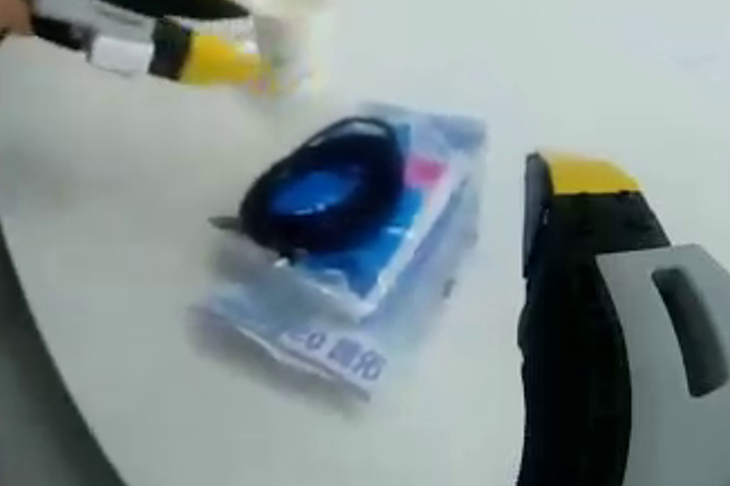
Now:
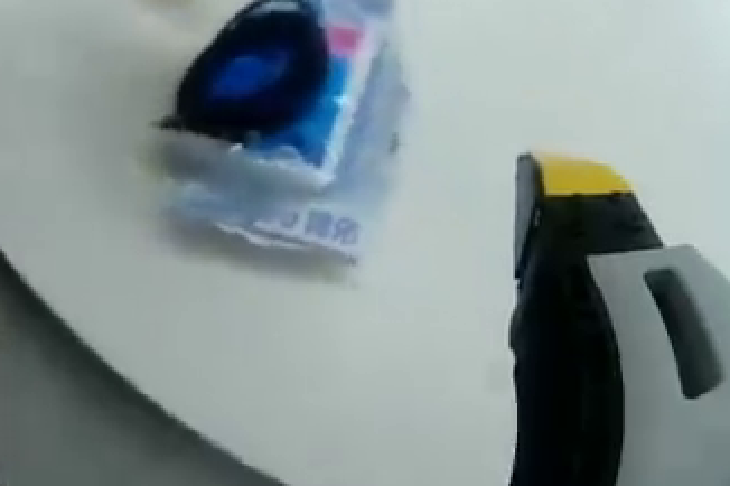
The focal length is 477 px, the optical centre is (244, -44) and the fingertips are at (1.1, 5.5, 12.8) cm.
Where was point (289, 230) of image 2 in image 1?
[312, 351]
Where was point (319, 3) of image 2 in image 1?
[406, 131]
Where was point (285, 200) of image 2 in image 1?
[318, 322]
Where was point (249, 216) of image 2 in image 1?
[276, 329]
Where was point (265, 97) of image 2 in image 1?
[326, 216]
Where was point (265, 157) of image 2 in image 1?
[310, 277]
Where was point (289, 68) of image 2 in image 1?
[359, 191]
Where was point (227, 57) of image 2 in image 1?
[301, 170]
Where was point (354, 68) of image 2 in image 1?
[428, 202]
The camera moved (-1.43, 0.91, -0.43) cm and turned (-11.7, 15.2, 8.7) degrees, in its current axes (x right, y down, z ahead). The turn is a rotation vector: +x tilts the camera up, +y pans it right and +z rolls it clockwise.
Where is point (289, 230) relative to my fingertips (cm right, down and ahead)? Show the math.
In image 1: (312, 351)
Lens distortion: too large to triangulate
Depth by eye ~ 20.9 cm
Right of the camera ~ 2.3 cm
Down from the camera ~ 13.7 cm
Offset = (right, down, depth) - fingertips = (2.3, 13.7, 20.9) - (1.1, 5.5, 12.8) = (1.2, 8.2, 8.1) cm
Would closing now pinch that exact spot? no
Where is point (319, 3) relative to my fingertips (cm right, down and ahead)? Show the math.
In image 1: (406, 131)
Lens distortion: too large to triangulate
Depth by eye ~ 31.2 cm
Right of the camera = (x - centre x) * depth / focal length = (319 - 244) * 31.2 / 477 = 4.9 cm
Down from the camera = (y - centre y) * depth / focal length = (3 - (-44)) * 31.2 / 477 = 3.1 cm
Offset = (right, down, depth) - fingertips = (4.9, 3.1, 31.2) - (1.1, 5.5, 12.8) = (3.8, -2.4, 18.4) cm
Would closing now pinch that exact spot? no
